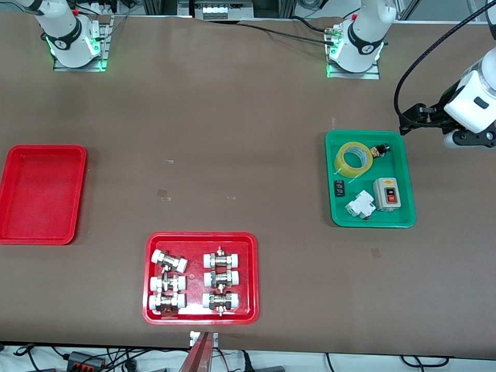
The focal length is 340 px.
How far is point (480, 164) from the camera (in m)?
1.14
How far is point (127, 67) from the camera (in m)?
1.27
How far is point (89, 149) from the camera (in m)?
1.16
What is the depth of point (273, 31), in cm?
131.8
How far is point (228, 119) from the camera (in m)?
1.20
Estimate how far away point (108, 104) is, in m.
1.22
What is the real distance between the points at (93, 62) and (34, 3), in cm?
29.4
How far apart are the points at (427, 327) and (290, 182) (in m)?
0.58
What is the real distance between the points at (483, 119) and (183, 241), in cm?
78.9
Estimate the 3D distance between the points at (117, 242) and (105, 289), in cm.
14.3
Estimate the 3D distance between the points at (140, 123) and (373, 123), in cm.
82.4
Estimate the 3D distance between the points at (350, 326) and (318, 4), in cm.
207.4
